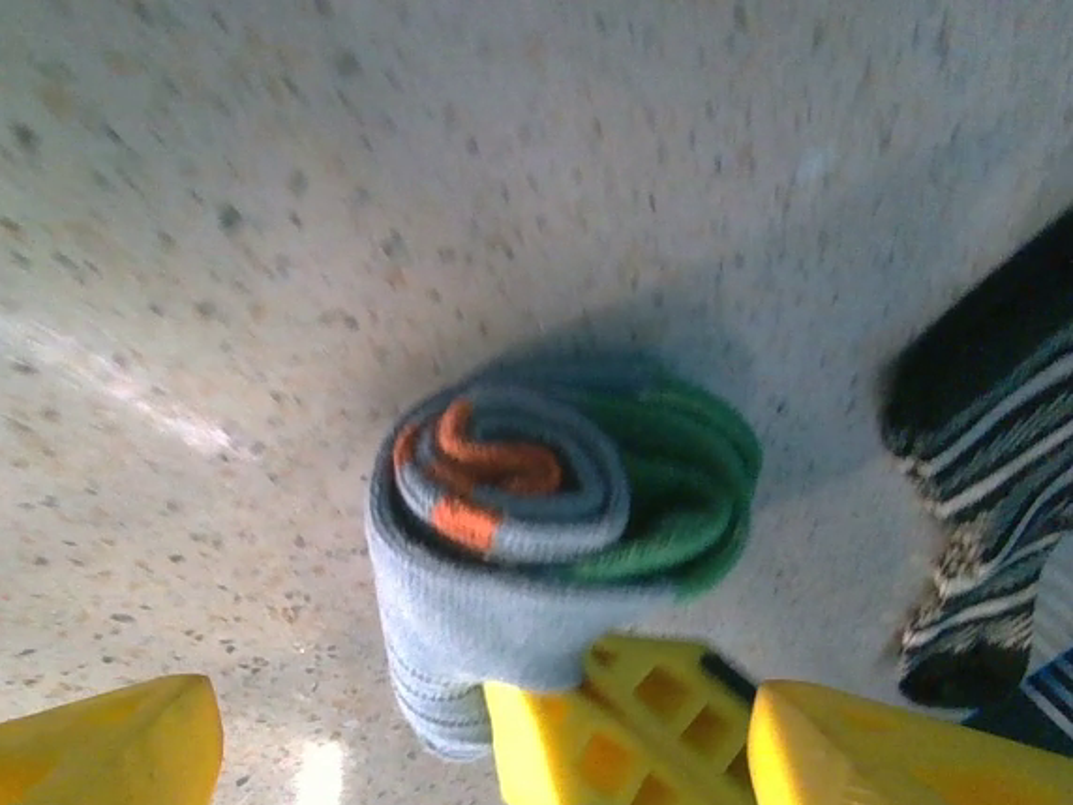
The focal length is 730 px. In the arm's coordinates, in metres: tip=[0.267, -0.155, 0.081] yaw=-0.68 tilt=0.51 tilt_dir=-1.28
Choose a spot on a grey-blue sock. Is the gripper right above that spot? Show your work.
Grey-blue sock: pixel (529, 545)
Spot straight below the gripper: (328, 396)
Offset right in the picture ≈ 0.021 m
Offset up in the picture ≈ -0.007 m
Picture right, in the arm's axes = (cos(yaw), sin(yaw)) = (cos(-0.68), sin(-0.68)) = (0.778, -0.629)
Picture up, in the arm's axes = (-sin(yaw), cos(yaw)) = (0.629, 0.778)
Move = offset right · picture right + offset up · picture up = 0.021 · (0.778, -0.629) + (-0.007) · (0.629, 0.778) = (0.012, -0.019) m
Goal = tip + move = (0.267, -0.155) + (0.012, -0.019) = (0.279, -0.174) m
Length of the move = √(0.012² + (-0.019)²) = 0.022 m
Lined up (within 0.02 m)? 0.022 ≥ 0.02, so no
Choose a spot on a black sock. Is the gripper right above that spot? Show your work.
Black sock: pixel (989, 470)
Spot straight below the gripper: (328, 396)
Offset right in the picture ≈ 0.230 m
Offset up in the picture ≈ -0.100 m
Picture right, in the arm's axes = (cos(yaw), sin(yaw)) = (cos(-0.68), sin(-0.68)) = (0.778, -0.629)
Picture up, in the arm's axes = (-sin(yaw), cos(yaw)) = (0.629, 0.778)
Move = offset right · picture right + offset up · picture up = 0.230 · (0.778, -0.629) + (-0.100) · (0.629, 0.778) = (0.116, -0.222) m
Goal = tip + move = (0.267, -0.155) + (0.116, -0.222) = (0.383, -0.377) m
Length of the move = √(0.116² + (-0.222)²) = 0.250 m
Lined up (within 0.02 m)? 0.250 ≥ 0.02, so no
